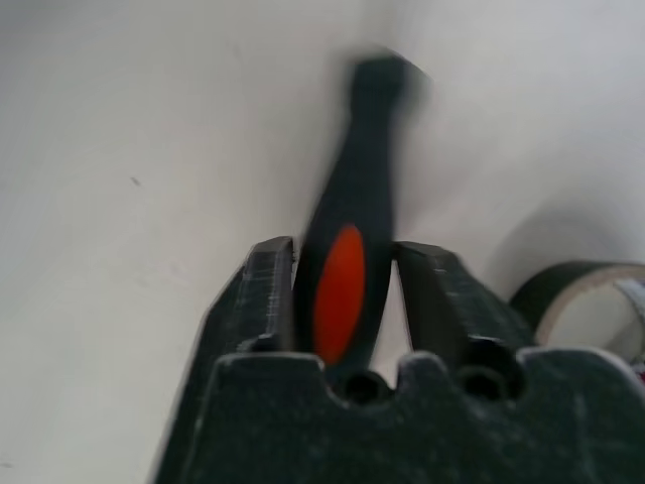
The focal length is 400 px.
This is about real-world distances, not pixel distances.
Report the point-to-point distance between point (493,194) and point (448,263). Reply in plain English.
The real-world distance between point (493,194) and point (448,263) is approximately 3.1 centimeters.
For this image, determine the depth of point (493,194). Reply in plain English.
As far as I can tell, point (493,194) is 10.5 centimeters from the camera.
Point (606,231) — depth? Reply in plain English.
The camera's distance to point (606,231) comes out to 10.7 centimeters.
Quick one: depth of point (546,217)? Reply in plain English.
Point (546,217) is at a depth of 10.7 centimeters.
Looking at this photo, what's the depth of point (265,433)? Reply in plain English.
From the viewpoint of this photo, point (265,433) is 5.1 centimeters away.
